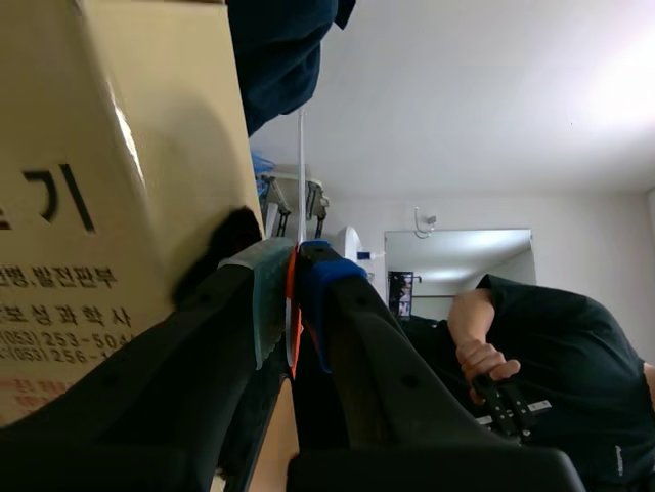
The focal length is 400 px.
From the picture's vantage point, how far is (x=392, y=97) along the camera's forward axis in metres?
1.546

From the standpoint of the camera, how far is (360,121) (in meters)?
1.730

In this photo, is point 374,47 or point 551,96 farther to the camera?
point 551,96

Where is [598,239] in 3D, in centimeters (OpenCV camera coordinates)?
(162.6, -2.9, 243.8)

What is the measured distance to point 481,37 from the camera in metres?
1.208

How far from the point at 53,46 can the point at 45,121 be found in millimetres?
19

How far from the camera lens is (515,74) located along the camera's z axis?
136.9 centimetres

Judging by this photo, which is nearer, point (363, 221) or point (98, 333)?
point (98, 333)

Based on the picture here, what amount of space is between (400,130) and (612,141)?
959 mm

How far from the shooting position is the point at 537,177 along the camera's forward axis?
7.302 feet

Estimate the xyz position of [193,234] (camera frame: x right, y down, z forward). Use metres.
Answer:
(-0.049, -0.003, 0.140)

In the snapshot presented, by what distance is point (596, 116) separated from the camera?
1.584 m

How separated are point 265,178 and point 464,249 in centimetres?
141.1

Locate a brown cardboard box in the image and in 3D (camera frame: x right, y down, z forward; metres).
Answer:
(132,154), at (-0.055, -0.024, 0.108)

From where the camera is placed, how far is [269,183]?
2131 millimetres

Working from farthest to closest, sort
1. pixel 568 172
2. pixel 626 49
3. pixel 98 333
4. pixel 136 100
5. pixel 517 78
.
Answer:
pixel 568 172 > pixel 517 78 > pixel 626 49 > pixel 98 333 > pixel 136 100

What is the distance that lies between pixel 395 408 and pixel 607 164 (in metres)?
2.431

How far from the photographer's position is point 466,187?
7.938 ft

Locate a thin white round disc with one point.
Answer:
[300, 173]
